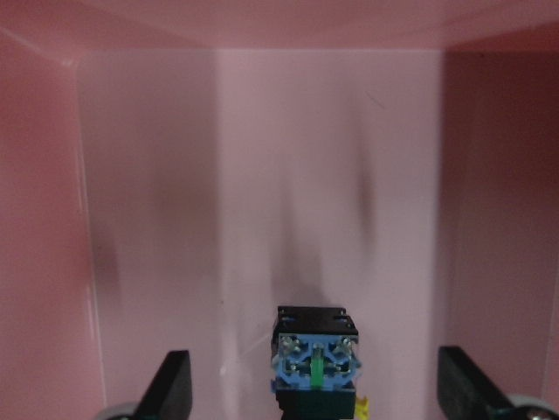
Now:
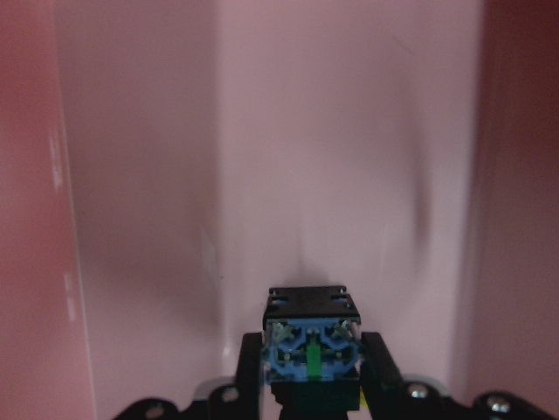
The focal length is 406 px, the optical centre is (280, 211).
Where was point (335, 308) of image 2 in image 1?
[338, 327]
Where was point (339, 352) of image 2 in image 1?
[339, 366]
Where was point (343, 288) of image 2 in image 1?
[343, 310]
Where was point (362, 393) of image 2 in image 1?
[357, 404]
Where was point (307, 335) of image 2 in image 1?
[312, 349]
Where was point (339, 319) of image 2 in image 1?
[341, 337]
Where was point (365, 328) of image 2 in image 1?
[363, 344]
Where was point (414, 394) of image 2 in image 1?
on the gripper
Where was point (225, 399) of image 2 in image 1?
on the gripper
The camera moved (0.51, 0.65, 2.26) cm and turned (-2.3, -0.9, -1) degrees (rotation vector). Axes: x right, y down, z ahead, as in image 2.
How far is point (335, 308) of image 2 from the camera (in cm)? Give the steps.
Same point in image 1: (338, 327)
Lens distortion: small
Corrected for the turn = (338, 327) rotated by (2.3, 0.9, 1) degrees = (342, 311)
Disparity in x = 342 - 335 = 7 px, too small to triangulate
Depth by eye: about 14.8 cm
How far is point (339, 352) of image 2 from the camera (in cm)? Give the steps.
Same point in image 1: (339, 366)
Lens distortion: small
Corrected for the turn = (339, 366) rotated by (2.3, 0.9, 1) degrees = (342, 349)
Disparity in x = 342 - 339 = 3 px, too small to triangulate
Depth by eye: about 14.4 cm
